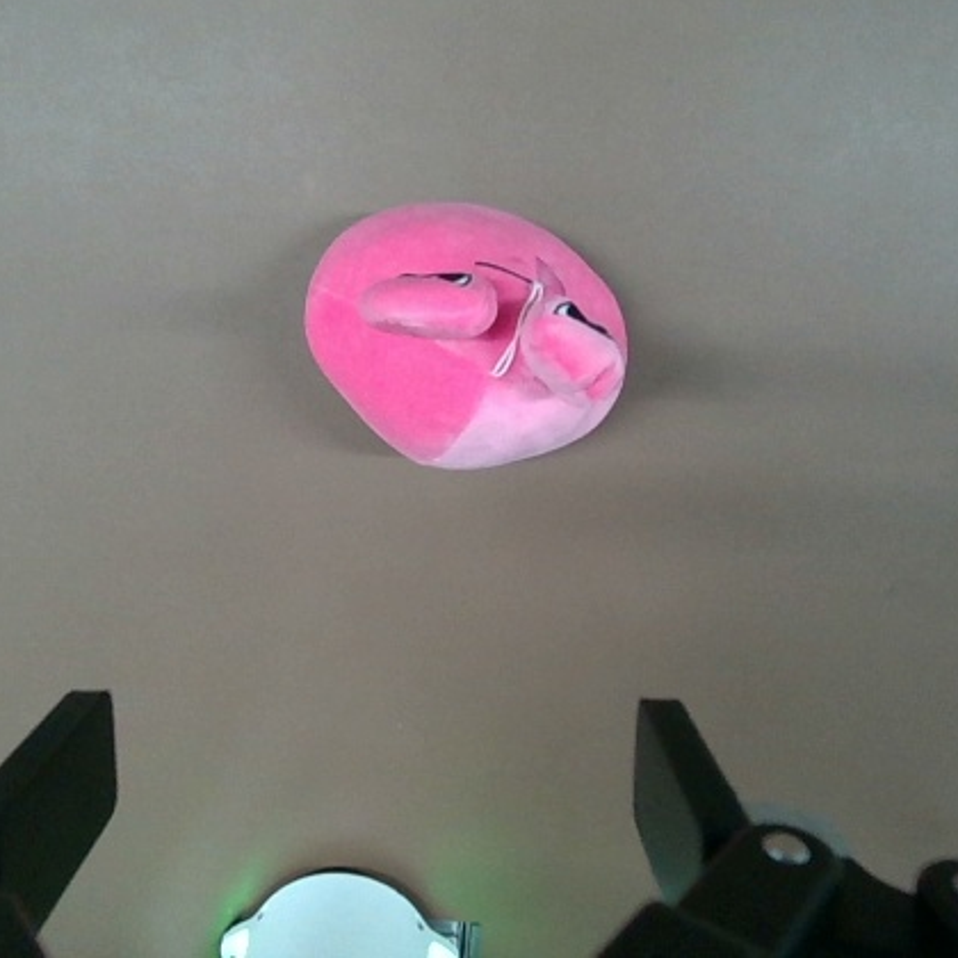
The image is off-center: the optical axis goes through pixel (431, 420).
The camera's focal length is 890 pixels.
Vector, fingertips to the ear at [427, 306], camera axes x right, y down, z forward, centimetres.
[0.9, -11.2, 22.7]

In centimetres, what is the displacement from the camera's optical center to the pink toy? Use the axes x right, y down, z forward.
[1.6, -3.9, 39.5]

